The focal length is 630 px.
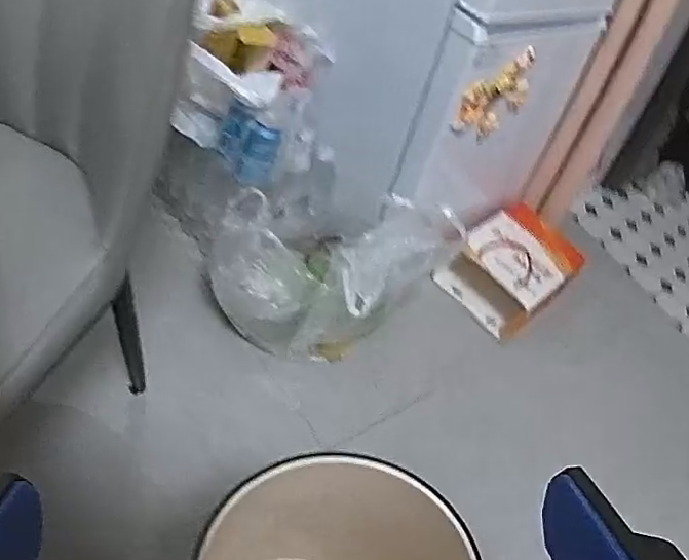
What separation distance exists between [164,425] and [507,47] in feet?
2.60

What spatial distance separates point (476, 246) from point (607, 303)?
0.42 meters

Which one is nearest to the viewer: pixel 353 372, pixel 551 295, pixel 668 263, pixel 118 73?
pixel 118 73

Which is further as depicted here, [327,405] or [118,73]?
[327,405]

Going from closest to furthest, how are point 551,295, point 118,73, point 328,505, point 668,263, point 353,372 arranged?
point 118,73 < point 328,505 < point 353,372 < point 551,295 < point 668,263

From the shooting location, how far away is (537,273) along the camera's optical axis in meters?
1.22

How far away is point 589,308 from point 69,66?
118.9 centimetres

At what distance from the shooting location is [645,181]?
1.83 m

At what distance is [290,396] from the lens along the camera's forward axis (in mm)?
1037

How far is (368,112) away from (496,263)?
0.39 meters

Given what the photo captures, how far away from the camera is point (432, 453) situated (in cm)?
103.5

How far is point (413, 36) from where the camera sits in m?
0.93

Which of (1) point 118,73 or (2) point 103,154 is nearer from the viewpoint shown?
(1) point 118,73

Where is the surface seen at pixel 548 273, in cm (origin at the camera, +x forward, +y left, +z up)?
(123.4, -41.4, 1.4)

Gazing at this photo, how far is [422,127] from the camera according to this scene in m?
0.99

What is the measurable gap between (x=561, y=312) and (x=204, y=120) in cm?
85.1

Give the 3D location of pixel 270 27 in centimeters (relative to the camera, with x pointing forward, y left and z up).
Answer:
(109.1, 12.9, 46.5)

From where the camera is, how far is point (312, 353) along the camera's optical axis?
42.68 inches

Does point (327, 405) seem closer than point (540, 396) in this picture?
Yes

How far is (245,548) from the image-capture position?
0.58m

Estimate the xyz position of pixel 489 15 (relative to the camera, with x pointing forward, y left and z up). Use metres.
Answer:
(0.819, -0.208, 0.370)

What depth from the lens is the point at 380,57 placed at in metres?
0.99

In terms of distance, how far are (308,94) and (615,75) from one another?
0.61 metres
